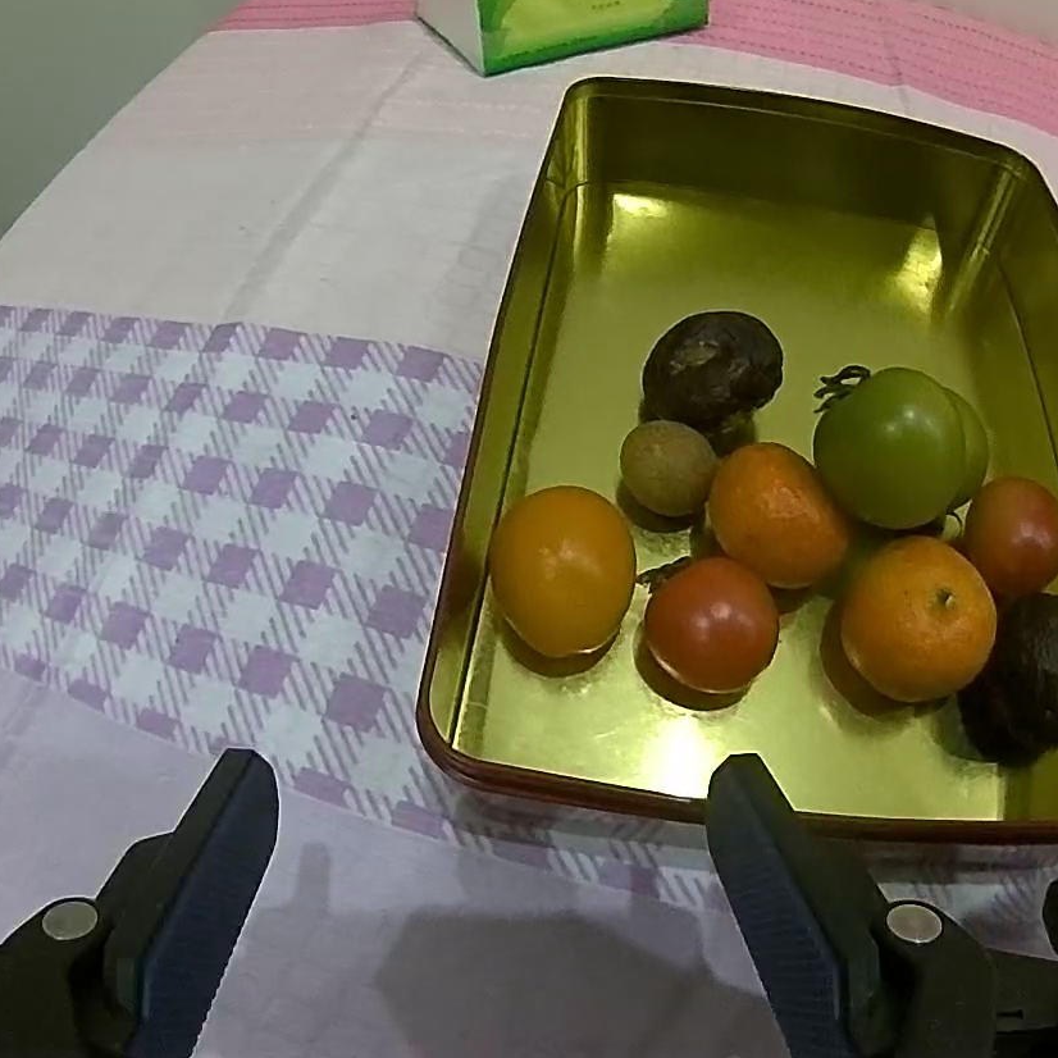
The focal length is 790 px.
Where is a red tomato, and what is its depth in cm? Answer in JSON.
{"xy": [708, 626], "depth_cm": 16.8}
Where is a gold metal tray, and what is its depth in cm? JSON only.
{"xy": [879, 240], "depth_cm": 25.2}
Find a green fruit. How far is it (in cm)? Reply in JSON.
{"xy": [885, 447], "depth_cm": 15.5}
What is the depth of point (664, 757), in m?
0.178
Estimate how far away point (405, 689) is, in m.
0.194
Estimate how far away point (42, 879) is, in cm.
17.5
